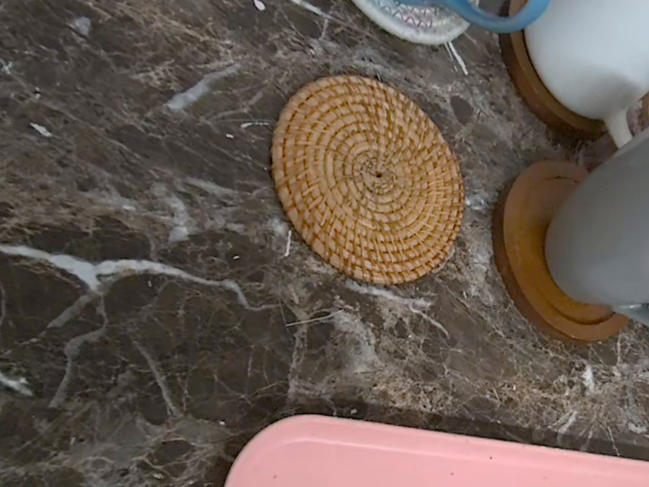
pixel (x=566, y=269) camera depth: 30.6 centimeters
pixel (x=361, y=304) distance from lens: 28.6 centimeters
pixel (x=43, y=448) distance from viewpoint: 22.6 centimeters
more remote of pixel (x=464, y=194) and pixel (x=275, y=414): pixel (x=464, y=194)
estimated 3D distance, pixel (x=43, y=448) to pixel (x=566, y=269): 25.5 centimeters
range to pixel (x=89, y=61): 28.4 centimeters
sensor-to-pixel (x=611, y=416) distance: 31.5 centimeters
